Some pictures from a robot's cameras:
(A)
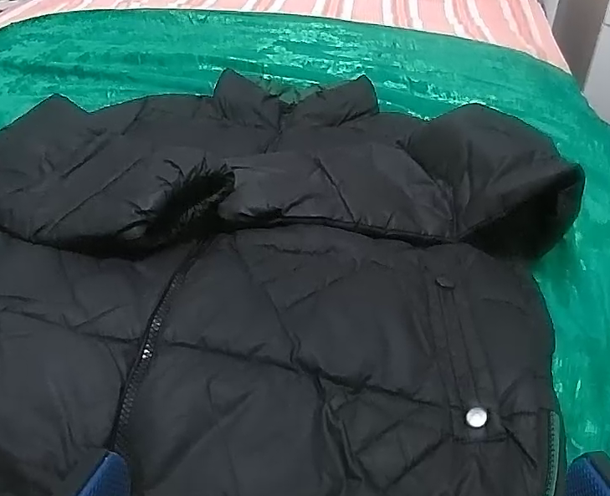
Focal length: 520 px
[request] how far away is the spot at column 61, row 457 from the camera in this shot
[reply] In this image, the depth of the spot at column 61, row 457 is roughly 9.7 inches.
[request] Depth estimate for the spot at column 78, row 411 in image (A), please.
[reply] Looking through the camera, the spot at column 78, row 411 in image (A) is about 10.5 inches away.
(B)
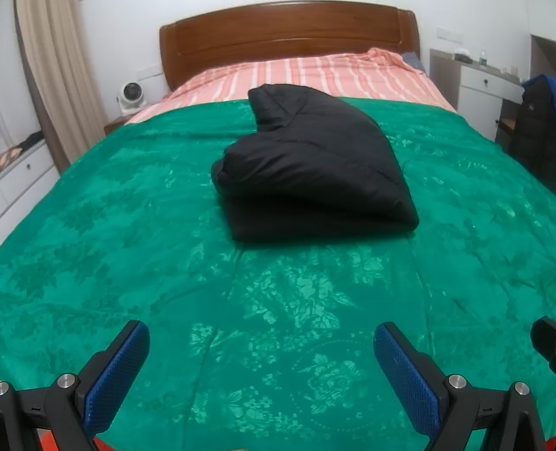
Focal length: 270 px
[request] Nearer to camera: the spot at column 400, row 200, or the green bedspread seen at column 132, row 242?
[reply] Of the spot at column 400, row 200 and the green bedspread seen at column 132, row 242, the camera is closer to the spot at column 400, row 200.
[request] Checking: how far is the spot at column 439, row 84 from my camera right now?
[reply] Measured from the camera, the spot at column 439, row 84 is 64.4 inches away.
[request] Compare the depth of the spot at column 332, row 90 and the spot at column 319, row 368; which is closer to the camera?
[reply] When the spot at column 332, row 90 and the spot at column 319, row 368 are compared by distance to the camera, the closer is the spot at column 319, row 368.
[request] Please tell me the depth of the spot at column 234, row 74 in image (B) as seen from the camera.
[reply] From where the picture was taken, the spot at column 234, row 74 in image (B) is about 63.4 inches away.
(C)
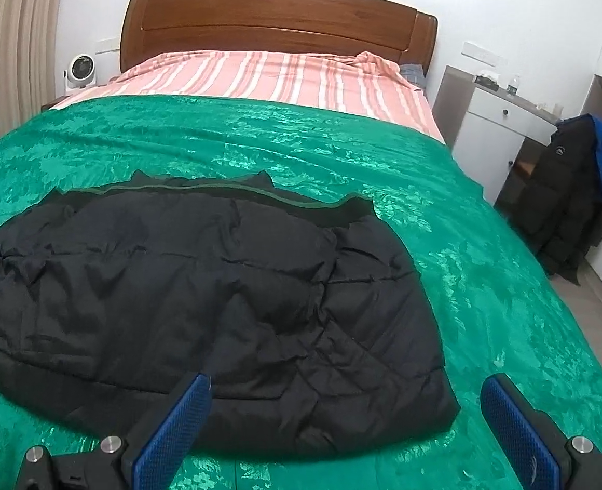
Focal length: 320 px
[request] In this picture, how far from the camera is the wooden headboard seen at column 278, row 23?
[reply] In this image, the depth of the wooden headboard seen at column 278, row 23 is roughly 63.3 inches.
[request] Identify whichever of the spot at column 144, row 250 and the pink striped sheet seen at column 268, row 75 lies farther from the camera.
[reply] Of the spot at column 144, row 250 and the pink striped sheet seen at column 268, row 75, the more remote from the camera is the pink striped sheet seen at column 268, row 75.
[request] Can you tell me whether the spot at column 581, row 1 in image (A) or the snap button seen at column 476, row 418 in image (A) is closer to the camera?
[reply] Looking at the spot at column 581, row 1 in image (A) and the snap button seen at column 476, row 418 in image (A), the camera sits closer to the snap button seen at column 476, row 418 in image (A).
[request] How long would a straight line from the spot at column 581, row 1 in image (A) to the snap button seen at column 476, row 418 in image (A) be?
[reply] In the real scene, the spot at column 581, row 1 in image (A) and the snap button seen at column 476, row 418 in image (A) are separated by 80.6 inches, point to point.
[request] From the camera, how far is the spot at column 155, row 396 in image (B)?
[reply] The spot at column 155, row 396 in image (B) appears at a camera distance of 9.3 inches.
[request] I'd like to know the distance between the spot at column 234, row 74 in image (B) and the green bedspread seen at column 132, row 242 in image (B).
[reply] The distance from the spot at column 234, row 74 in image (B) to the green bedspread seen at column 132, row 242 in image (B) is 62.3 inches.
